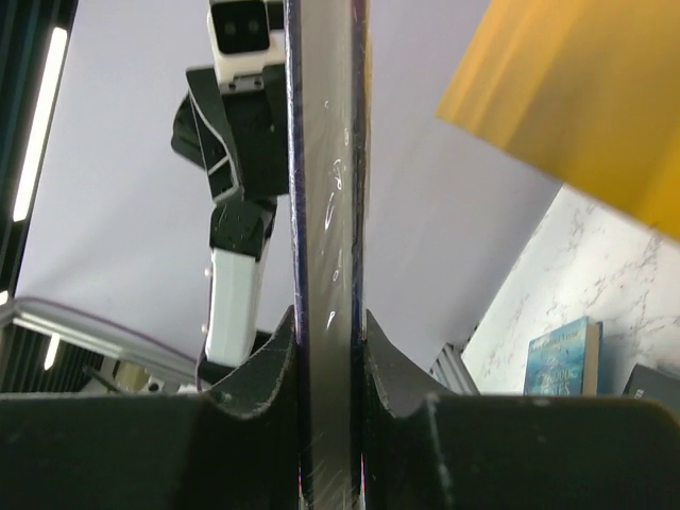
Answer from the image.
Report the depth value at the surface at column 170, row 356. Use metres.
About 0.943 m.
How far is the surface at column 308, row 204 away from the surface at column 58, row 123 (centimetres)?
Approximately 89.2 cm.
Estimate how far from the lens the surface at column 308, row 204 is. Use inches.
Around 3.8 in.
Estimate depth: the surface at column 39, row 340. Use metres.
Around 3.448 m.
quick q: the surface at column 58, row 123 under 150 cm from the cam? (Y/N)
Y.
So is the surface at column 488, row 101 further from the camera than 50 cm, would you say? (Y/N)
N.
